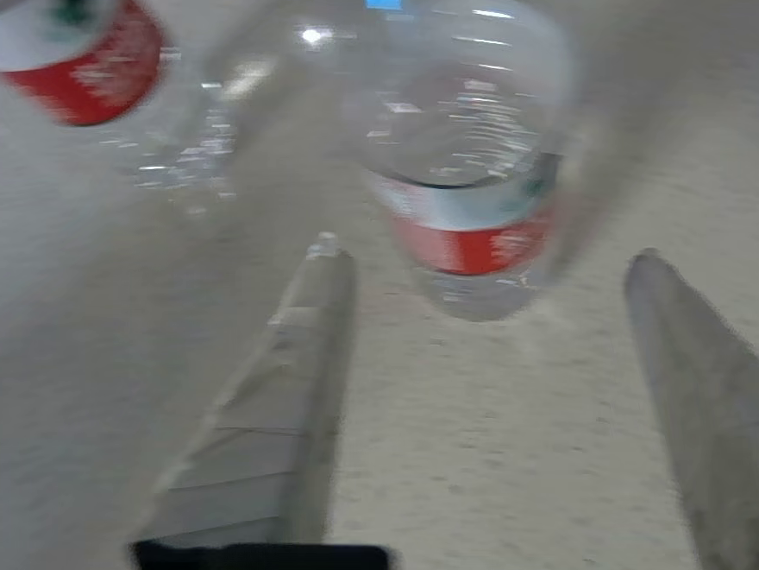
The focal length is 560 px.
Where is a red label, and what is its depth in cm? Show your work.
Position in the image: (89, 87)
Edge pixels: (43, 105), (162, 31)
Span in the image = sqrt((162 - 43)**2 + (105 - 31)**2) = 140 px
Actual span ~ 5.4 cm
Distance from the camera = focal length * actual span / span in the image = 560 * 5.4 / 140 = 21.6 cm
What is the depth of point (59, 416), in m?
0.26
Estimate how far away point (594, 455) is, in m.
0.22
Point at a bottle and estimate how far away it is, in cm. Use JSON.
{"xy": [78, 48], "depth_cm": 19.7}
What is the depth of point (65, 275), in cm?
28.6
